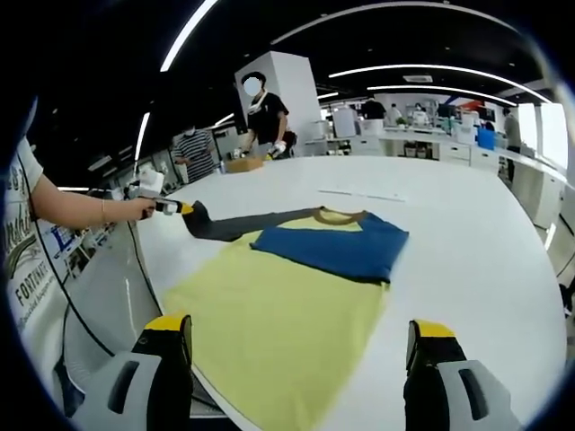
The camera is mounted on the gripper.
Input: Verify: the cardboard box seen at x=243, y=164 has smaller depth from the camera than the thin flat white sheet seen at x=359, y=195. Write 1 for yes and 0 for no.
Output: 0
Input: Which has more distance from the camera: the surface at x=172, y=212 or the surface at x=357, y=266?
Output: The surface at x=172, y=212.
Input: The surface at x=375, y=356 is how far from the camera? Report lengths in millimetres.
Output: 164 millimeters.
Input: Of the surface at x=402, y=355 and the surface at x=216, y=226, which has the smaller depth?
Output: The surface at x=402, y=355.
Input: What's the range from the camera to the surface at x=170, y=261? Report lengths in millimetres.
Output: 429 millimeters.
